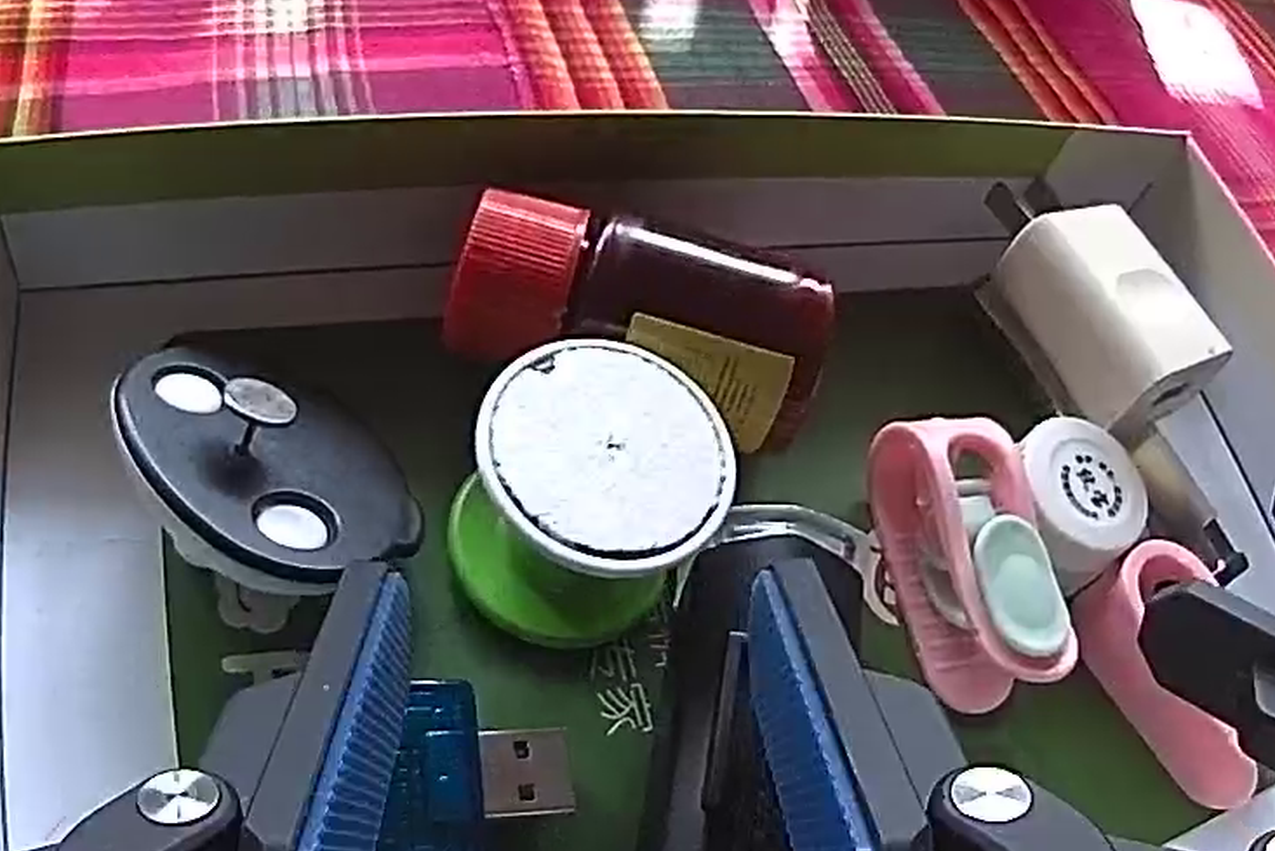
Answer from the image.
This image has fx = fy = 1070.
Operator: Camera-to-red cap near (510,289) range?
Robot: 15.8 cm
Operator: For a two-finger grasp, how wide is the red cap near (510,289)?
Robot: 1.8 cm
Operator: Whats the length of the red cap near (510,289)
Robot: 2.6 cm
